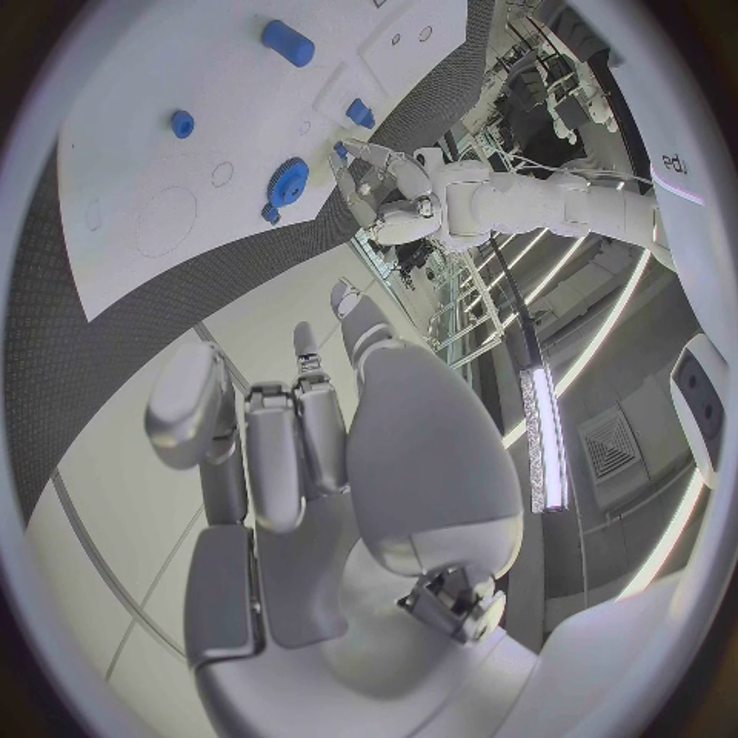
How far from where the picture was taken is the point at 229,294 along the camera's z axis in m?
0.326

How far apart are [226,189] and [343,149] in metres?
0.154

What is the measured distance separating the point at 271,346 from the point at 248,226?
2.343 ft

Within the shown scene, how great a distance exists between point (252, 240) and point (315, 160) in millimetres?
135

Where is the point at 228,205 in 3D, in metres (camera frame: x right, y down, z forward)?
(-0.149, -0.145, 0.175)

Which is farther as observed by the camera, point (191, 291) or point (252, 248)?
point (252, 248)

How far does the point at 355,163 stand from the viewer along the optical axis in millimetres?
316

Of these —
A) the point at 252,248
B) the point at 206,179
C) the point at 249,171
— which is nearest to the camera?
the point at 206,179

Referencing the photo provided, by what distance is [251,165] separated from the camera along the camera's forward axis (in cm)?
15.7

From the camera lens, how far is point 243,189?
6.93 inches

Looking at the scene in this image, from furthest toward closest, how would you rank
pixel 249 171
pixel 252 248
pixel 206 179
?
pixel 252 248 → pixel 249 171 → pixel 206 179

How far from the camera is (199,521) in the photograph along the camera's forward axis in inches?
28.92

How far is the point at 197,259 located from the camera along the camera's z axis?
0.193m

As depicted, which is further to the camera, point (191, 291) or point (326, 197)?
point (326, 197)

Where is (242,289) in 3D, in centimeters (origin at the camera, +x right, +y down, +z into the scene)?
(-23.5, -12.2, 35.6)

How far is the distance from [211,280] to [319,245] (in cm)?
36.7

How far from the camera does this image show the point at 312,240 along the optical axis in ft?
1.580

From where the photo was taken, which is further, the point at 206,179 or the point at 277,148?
the point at 277,148

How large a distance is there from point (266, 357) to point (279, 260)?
0.545m

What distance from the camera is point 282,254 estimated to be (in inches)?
15.66

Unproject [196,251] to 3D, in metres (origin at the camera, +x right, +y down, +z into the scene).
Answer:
(-0.194, -0.109, 0.182)

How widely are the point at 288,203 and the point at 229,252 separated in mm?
101

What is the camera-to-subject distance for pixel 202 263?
20.7 cm
